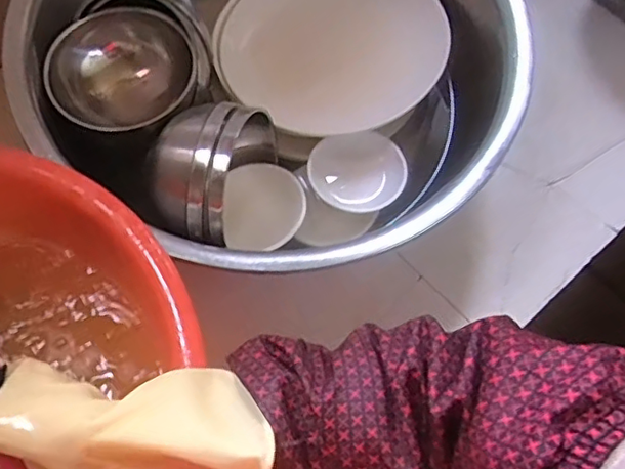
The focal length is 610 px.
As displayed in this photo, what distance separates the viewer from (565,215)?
2.127 ft

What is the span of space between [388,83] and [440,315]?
0.23 m

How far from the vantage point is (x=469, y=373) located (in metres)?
0.31

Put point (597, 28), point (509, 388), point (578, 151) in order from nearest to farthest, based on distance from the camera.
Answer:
point (509, 388) < point (578, 151) < point (597, 28)

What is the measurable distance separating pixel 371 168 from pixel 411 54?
114 millimetres

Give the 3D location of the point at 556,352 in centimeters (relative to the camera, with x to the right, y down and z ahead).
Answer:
(11.5, 5.7, 29.2)

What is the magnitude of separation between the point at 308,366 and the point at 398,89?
13.93 inches

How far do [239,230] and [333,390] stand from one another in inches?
11.43

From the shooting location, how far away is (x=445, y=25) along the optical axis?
630 mm

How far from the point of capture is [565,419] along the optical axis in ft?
0.88

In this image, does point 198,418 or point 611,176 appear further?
point 611,176

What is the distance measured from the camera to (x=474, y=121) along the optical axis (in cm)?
58.3

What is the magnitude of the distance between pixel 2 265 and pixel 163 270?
180 millimetres

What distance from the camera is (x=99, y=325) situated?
0.49 metres

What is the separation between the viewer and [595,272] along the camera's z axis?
1.38 metres

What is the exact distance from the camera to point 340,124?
2.011 ft

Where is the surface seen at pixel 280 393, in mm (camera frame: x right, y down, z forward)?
(-18, 90, 332)

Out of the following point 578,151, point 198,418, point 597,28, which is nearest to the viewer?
point 198,418

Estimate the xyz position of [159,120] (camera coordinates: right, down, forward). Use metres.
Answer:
(-0.141, -0.101, 0.566)

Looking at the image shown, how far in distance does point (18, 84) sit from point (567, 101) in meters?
0.55

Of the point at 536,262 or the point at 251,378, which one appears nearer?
the point at 251,378

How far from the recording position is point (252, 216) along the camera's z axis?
0.59 metres

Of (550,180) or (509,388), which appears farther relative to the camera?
(550,180)
